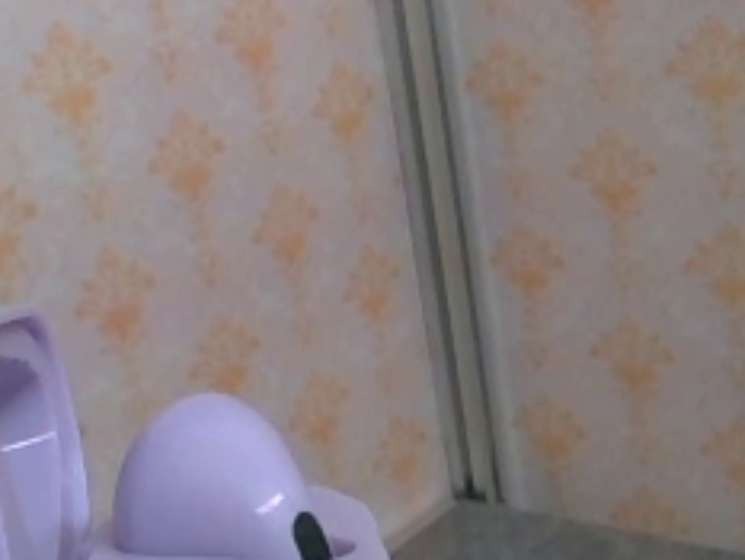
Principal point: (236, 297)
1. how far is the earbud from the camera along each axis (x right, y down, z forward)? give three numbers in cm.
[-0.2, 1.2, 8.3]
